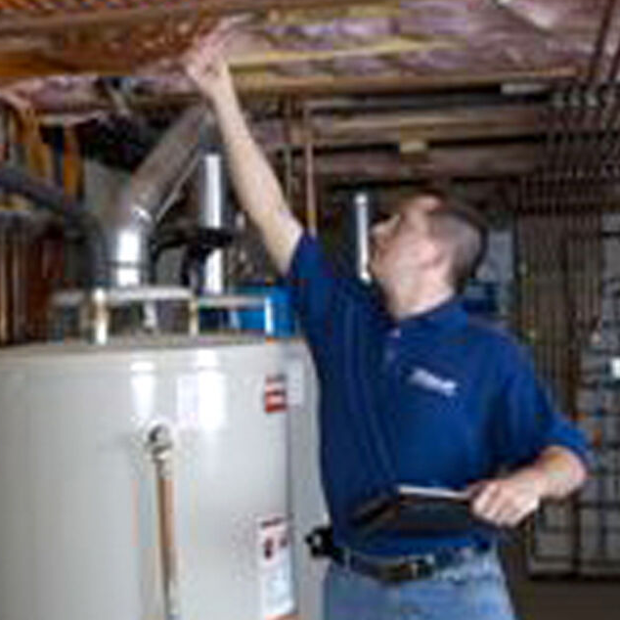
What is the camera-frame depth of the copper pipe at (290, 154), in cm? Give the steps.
Edges: (288, 98), (292, 198)
Physical size across the view ≈ 28.5 cm
Size in pixels = √((292 - 288)² + (198 - 98)²) = 100 px
Focal length ≈ 1440 px
Depth = focal length · physical size / size in pixels = 1440 · 28.5 / 100 = 410.4 cm
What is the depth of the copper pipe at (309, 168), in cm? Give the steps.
Edges: (305, 102), (312, 234)
Physical size across the view ≈ 34.9 cm
Size in pixels = √((312 - 305)² + (234 - 102)²) = 132 px
Depth = focal length · physical size / size in pixels = 1440 · 34.9 / 132 = 380.7 cm
